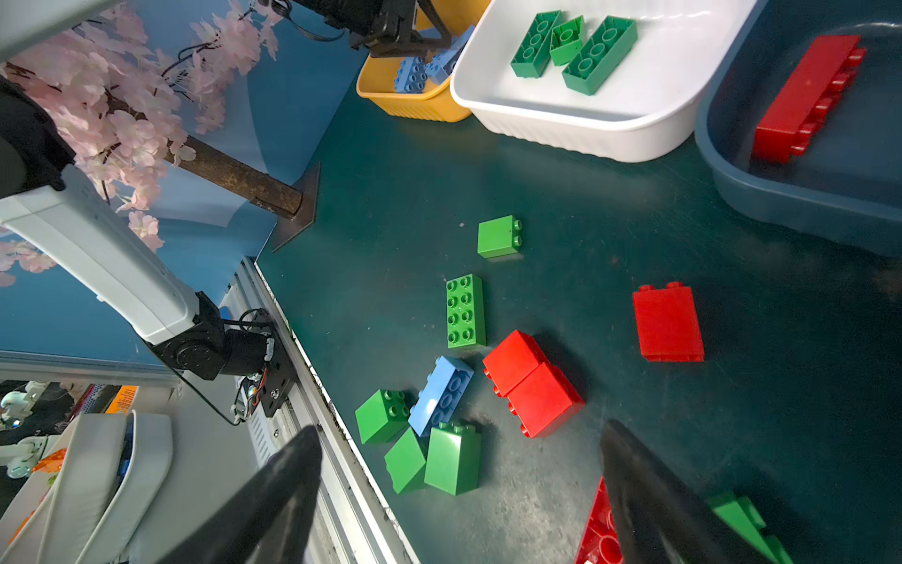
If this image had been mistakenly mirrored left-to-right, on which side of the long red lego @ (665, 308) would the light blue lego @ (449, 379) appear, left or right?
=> right
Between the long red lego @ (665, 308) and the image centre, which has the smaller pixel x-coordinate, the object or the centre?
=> the centre
